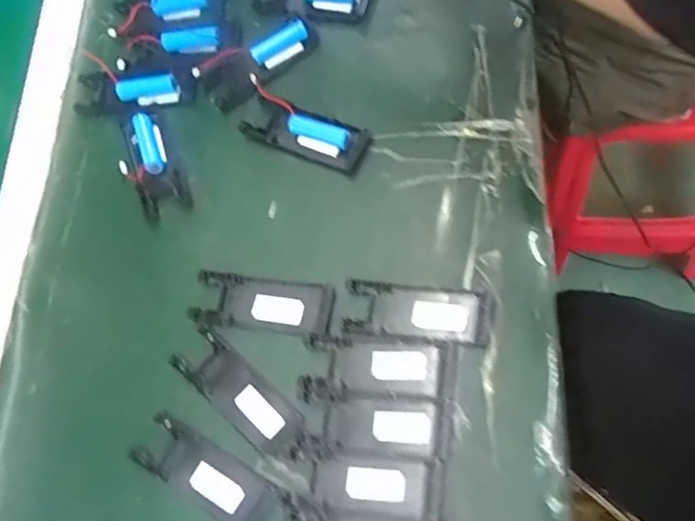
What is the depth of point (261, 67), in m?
0.505
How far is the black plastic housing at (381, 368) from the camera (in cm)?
42.4
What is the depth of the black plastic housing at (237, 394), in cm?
43.3
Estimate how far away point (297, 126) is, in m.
0.481
